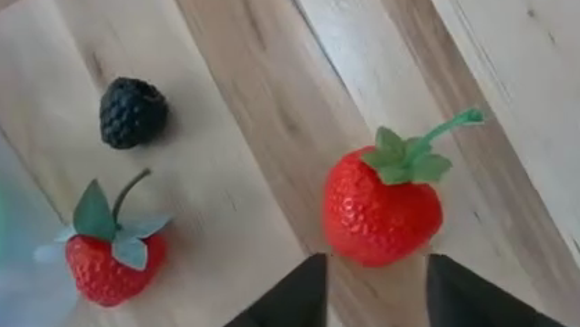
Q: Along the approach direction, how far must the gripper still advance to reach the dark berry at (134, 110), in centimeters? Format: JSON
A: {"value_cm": 6.1}
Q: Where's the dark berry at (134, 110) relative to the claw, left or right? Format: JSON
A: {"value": "left"}
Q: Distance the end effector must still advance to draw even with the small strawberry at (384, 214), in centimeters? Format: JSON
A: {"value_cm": 2.9}
